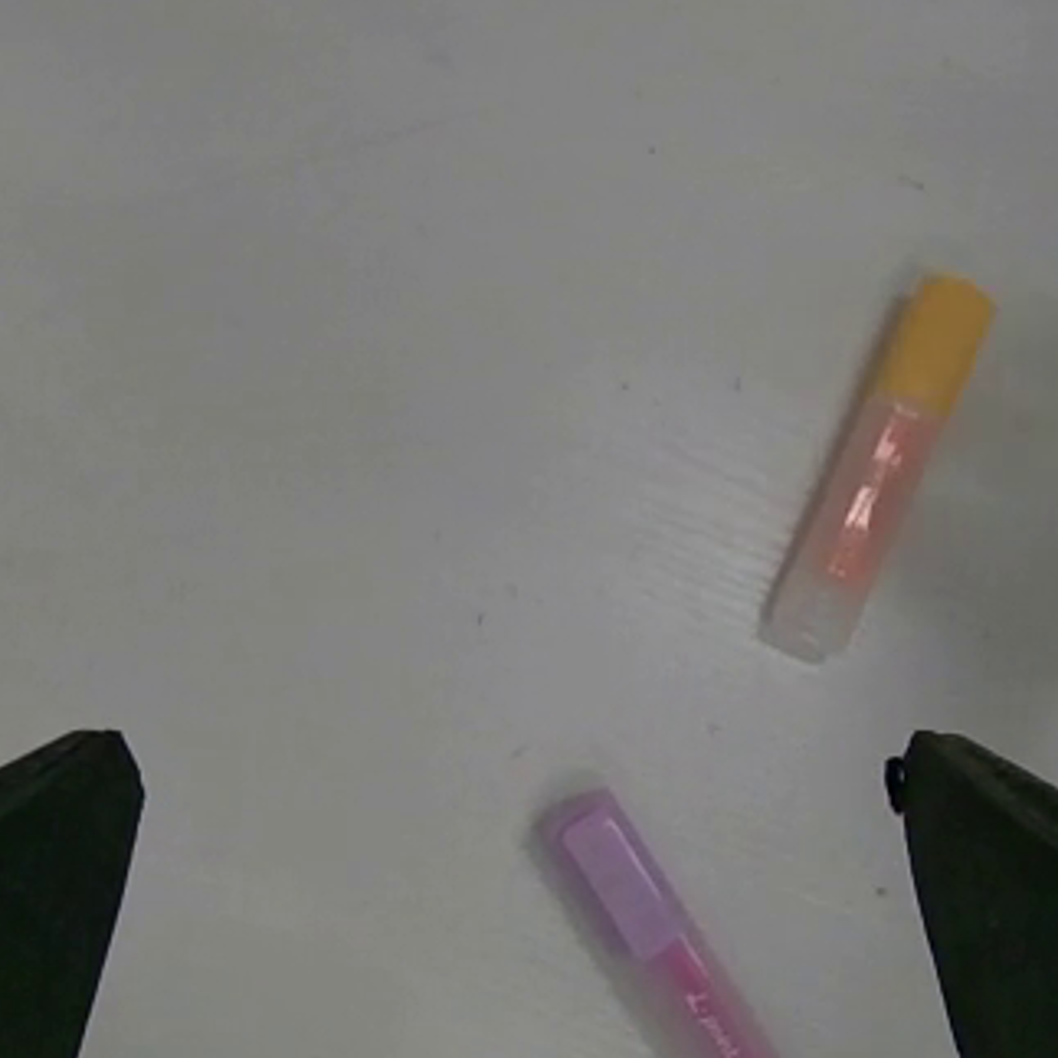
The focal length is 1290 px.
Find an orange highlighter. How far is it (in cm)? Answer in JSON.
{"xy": [925, 368], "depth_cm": 36.9}
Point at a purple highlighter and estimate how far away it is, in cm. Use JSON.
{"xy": [591, 836], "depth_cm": 34.2}
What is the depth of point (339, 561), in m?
0.357
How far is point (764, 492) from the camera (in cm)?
37.5
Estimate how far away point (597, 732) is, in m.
0.359
